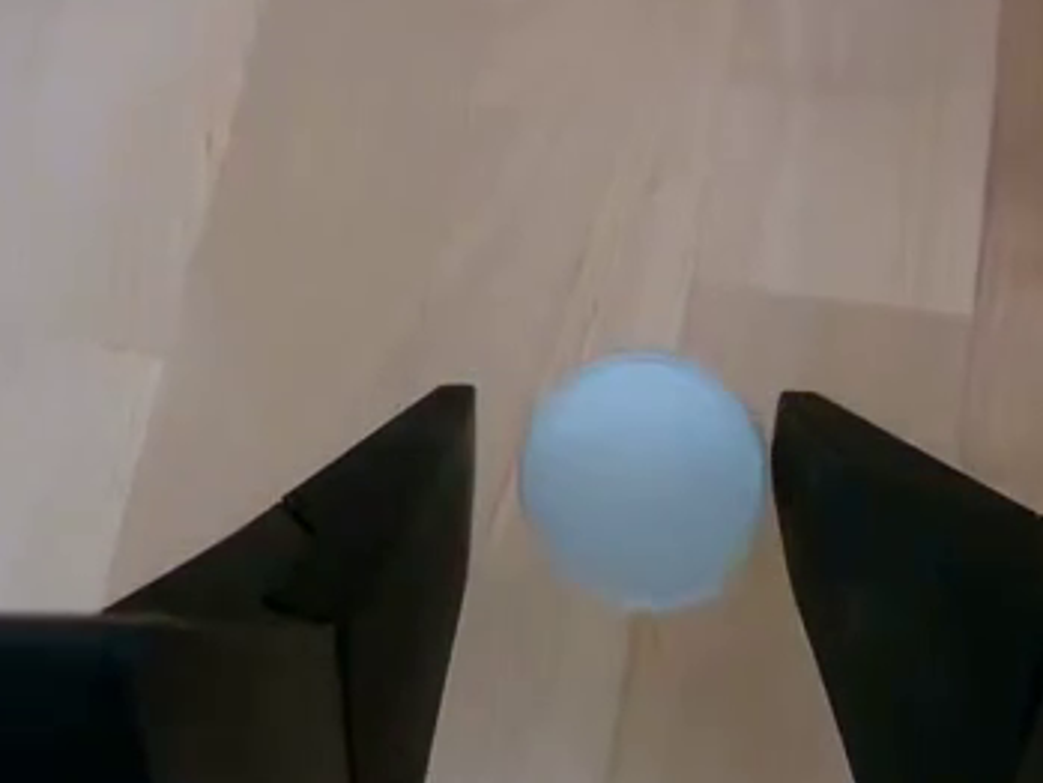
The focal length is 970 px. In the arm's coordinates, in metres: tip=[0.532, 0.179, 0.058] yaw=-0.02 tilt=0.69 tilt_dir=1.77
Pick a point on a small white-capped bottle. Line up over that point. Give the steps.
Small white-capped bottle: pixel (647, 479)
Spot straight below the gripper: (629, 439)
Gap right in the image ≈ 0.002 m
Gap up in the image ≈ -0.006 m
Image right, in the arm's axes = (cos(yaw), sin(yaw)) = (cos(-0.02), sin(-0.02)) = (1.000, -0.020)
Image up, in the arm's axes = (-sin(yaw), cos(yaw)) = (0.020, 1.000)
Move = gap right * image right + gap up * image up = 0.002 * (1.000, -0.020) + (-0.006) * (0.020, 1.000) = (0.002, -0.006) m
Goal = tip + move = (0.532, 0.179) + (0.002, -0.006) = (0.534, 0.173) m
Distance to move = sqrt(0.002^2 + (-0.006)^2) = 0.006 m
Already lined up (within 0.02 m)? 0.006 < 0.02, so yes
